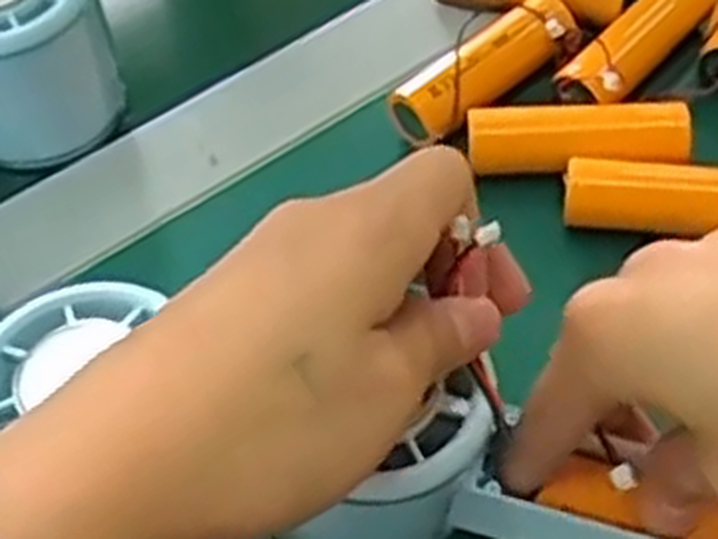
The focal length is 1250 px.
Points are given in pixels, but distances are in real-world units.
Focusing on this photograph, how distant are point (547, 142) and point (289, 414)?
0.616ft

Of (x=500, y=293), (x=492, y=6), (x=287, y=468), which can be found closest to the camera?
(x=287, y=468)

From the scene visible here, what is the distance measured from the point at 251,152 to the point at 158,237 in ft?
0.140

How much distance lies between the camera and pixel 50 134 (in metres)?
0.429

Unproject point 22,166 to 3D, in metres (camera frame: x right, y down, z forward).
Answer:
(-0.110, -0.034, 0.432)

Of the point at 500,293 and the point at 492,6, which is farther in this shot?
the point at 492,6

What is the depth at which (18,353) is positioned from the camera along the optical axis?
0.315 metres

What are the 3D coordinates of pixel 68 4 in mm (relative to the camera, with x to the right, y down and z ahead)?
(-88, -81, 399)

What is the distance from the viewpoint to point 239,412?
0.755 feet

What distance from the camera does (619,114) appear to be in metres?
0.395

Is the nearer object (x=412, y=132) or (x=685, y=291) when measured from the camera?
(x=685, y=291)

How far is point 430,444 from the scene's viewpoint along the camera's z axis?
0.299 m

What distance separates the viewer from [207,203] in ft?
1.380

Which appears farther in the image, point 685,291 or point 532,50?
point 532,50

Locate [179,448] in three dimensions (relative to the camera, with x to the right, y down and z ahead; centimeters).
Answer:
(-3.1, 3.1, 22.4)

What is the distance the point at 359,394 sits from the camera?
0.240 metres

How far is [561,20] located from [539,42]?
0.012 meters

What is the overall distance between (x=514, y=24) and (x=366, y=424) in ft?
0.718

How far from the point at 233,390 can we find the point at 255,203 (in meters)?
0.203

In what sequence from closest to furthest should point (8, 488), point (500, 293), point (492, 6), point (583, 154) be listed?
point (8, 488) → point (500, 293) → point (583, 154) → point (492, 6)

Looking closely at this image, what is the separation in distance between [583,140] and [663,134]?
0.026 meters

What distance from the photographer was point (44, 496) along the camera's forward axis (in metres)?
0.211

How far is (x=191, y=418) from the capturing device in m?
0.227
